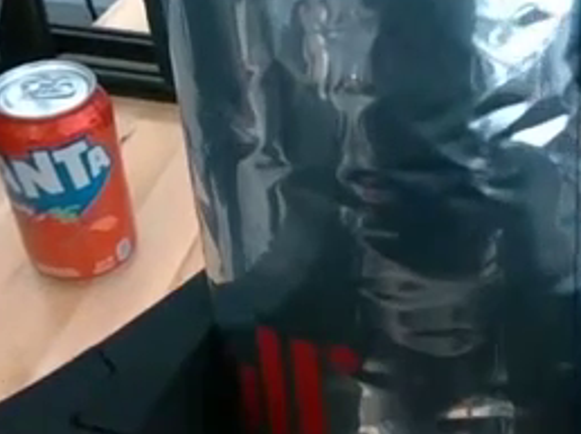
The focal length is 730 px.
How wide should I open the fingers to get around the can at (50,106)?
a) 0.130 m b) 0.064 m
b
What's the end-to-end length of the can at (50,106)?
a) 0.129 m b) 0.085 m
a
